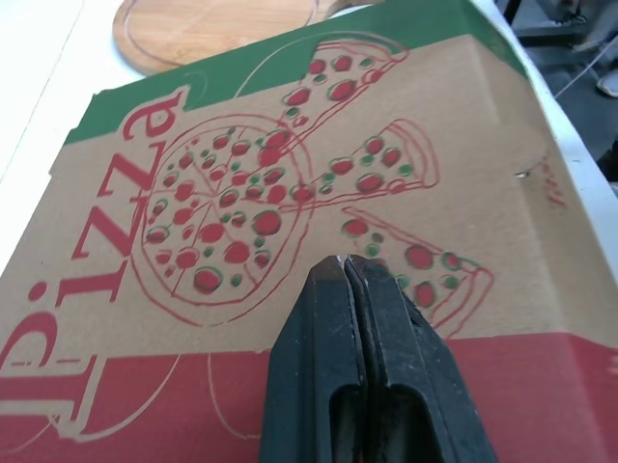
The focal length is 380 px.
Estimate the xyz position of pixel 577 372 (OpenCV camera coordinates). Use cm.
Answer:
(5.7, 3.0, 7.9)

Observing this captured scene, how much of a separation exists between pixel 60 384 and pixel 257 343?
0.072m

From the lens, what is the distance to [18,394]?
12.6 cm

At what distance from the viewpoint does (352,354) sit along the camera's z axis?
6.2 centimetres

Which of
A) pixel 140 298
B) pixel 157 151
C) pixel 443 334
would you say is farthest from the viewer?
pixel 157 151

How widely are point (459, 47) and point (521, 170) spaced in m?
0.057

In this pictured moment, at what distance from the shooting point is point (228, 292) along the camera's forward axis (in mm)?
120

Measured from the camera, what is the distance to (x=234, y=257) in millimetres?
126

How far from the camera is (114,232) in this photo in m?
0.152

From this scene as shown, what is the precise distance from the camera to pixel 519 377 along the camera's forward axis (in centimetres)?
8.2

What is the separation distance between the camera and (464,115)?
0.396ft

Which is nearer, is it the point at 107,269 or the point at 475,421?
the point at 475,421

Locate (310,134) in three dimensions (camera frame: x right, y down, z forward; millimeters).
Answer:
(0, -36, 143)

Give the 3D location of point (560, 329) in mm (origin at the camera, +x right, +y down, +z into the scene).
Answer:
(57, 22, 85)

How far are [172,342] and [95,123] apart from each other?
0.142 m

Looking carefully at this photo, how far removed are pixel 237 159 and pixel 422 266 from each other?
8.6 cm

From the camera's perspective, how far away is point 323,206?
12.4 cm

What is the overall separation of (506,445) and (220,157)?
0.434ft

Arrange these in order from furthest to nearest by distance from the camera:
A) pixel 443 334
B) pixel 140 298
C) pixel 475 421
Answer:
pixel 140 298, pixel 443 334, pixel 475 421

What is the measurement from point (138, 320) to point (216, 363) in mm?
36

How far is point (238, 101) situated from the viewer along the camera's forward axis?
169 mm

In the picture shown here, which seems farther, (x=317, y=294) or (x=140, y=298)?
(x=140, y=298)

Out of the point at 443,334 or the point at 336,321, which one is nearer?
the point at 336,321
